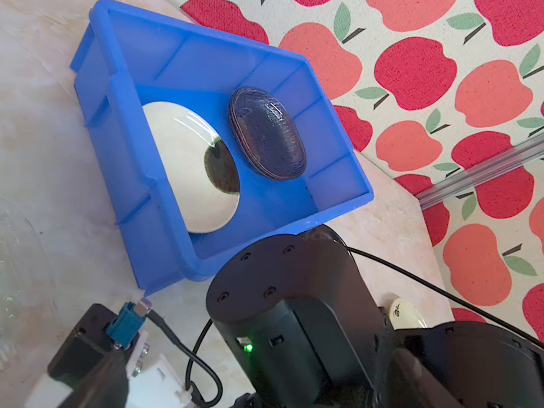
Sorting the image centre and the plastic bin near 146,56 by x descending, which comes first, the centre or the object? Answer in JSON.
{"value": "the centre"}
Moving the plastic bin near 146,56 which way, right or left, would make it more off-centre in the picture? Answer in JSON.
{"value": "left"}
